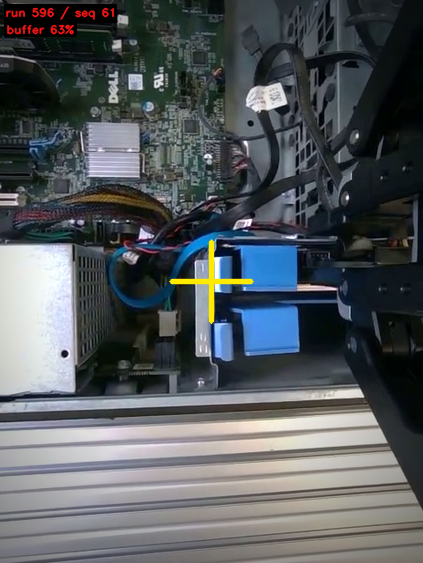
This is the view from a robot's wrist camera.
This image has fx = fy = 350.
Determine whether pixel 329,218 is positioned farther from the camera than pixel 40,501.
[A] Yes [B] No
B
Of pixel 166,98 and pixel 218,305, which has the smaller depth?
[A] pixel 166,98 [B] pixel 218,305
B
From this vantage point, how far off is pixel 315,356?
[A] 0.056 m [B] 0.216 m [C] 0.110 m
B
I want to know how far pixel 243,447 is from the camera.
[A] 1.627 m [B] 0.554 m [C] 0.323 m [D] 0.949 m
C
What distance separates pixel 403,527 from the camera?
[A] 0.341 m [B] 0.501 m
A
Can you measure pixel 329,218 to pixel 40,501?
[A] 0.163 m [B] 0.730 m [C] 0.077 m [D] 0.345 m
D
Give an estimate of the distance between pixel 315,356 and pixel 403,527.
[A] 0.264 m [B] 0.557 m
A
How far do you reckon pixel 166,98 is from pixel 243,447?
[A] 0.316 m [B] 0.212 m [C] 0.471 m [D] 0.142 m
A
